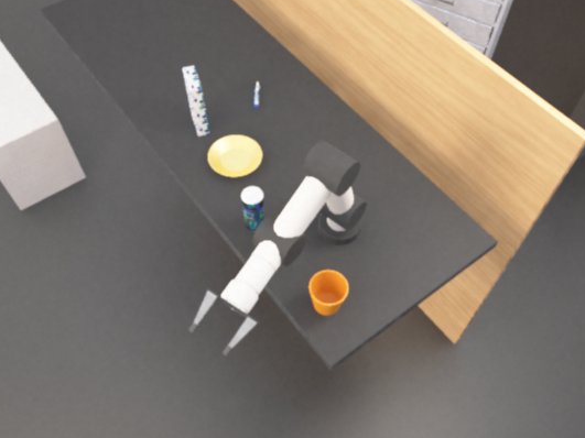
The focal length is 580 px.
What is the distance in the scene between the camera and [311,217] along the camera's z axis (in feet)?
4.196

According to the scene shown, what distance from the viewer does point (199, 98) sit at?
5.207 ft

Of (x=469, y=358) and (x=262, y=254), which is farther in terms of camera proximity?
(x=469, y=358)

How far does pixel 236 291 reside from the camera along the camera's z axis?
4.080 ft

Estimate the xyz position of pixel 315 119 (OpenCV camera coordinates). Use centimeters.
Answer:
(6.9, -29.8, 174.3)

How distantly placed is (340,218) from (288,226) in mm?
174

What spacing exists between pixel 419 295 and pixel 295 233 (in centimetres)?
36.2

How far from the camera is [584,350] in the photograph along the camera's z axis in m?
2.278

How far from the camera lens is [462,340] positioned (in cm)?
230.0

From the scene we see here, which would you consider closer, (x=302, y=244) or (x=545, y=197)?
(x=302, y=244)

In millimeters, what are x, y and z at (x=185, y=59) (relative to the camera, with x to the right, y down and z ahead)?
(-341, -508, 1883)

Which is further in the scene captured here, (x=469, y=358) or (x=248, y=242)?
(x=469, y=358)

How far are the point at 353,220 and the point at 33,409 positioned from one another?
1491mm

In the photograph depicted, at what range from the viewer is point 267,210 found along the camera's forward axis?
1556 millimetres

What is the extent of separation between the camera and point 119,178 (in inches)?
108.16

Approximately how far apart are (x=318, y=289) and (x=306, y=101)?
2.149 feet

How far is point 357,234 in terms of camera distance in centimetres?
149.4
